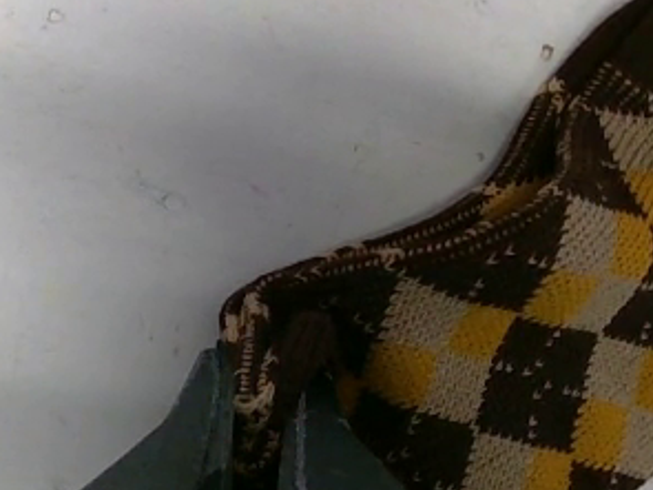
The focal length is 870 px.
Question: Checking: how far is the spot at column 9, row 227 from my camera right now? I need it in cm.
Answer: 14

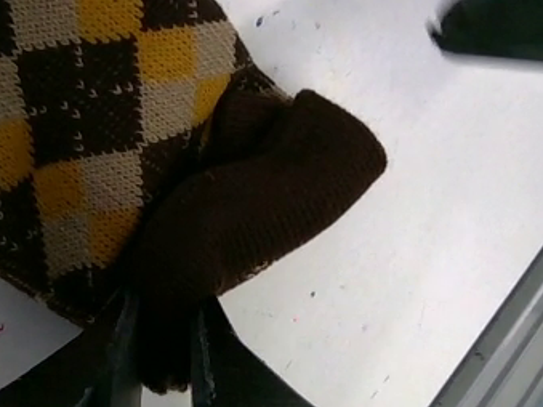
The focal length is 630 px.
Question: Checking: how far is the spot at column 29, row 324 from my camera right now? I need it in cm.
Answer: 14

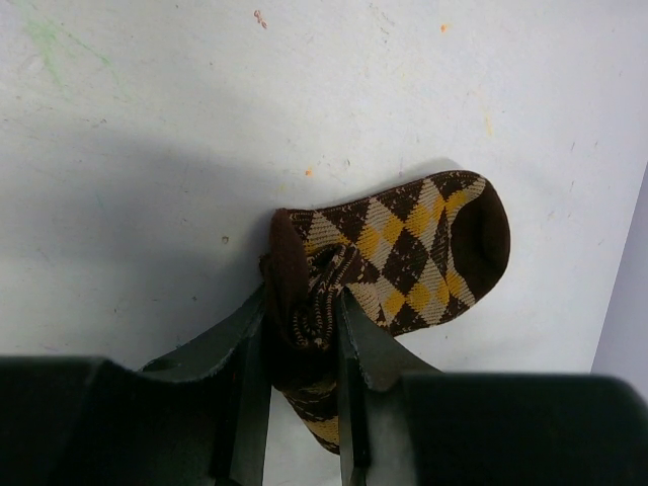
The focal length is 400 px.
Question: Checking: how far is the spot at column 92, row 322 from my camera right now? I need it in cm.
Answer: 12

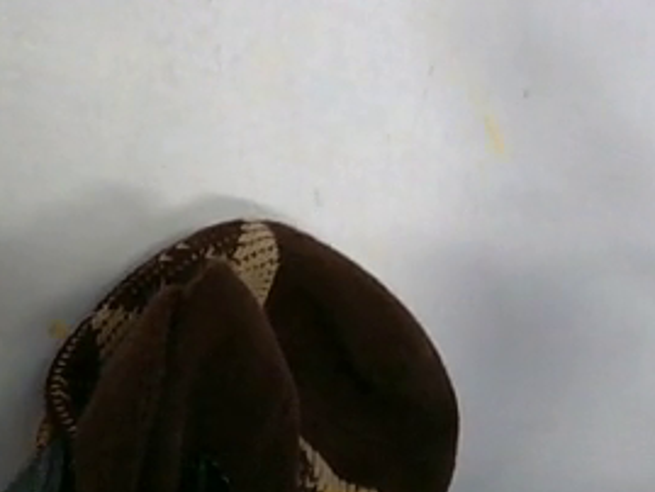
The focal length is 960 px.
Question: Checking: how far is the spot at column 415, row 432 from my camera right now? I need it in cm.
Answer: 19

